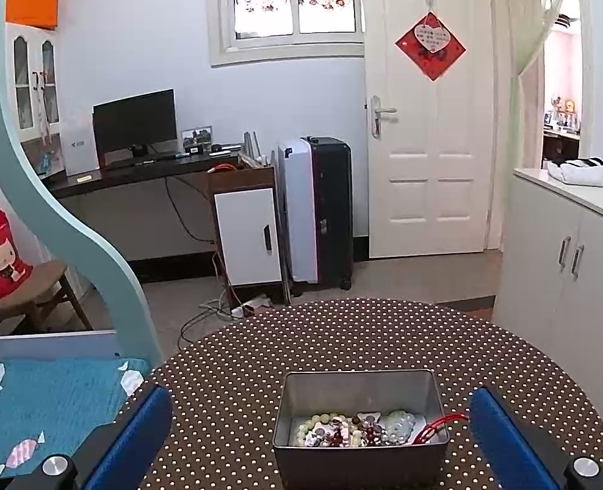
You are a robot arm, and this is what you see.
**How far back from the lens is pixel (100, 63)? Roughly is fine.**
Around 6 feet

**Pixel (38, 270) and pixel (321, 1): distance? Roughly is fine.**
Around 7 feet

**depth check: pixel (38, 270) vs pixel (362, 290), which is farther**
Pixel (362, 290)

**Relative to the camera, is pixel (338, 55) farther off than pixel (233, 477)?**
Yes

